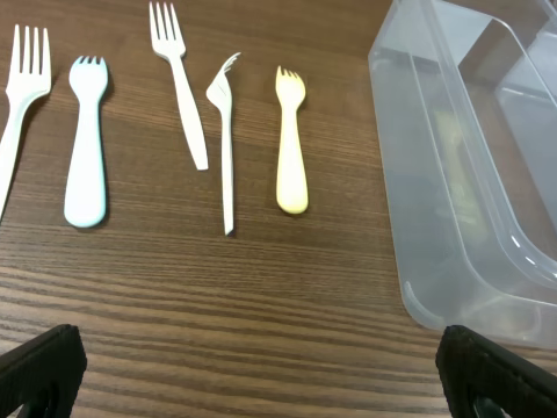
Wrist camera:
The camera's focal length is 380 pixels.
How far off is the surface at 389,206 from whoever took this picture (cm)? 27.8 cm.
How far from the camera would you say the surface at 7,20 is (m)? 0.289 m.
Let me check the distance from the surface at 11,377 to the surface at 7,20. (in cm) 33.2 cm.
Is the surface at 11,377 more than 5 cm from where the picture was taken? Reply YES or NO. YES.
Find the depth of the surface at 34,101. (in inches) 9.9 in.
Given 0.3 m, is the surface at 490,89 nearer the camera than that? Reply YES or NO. NO.
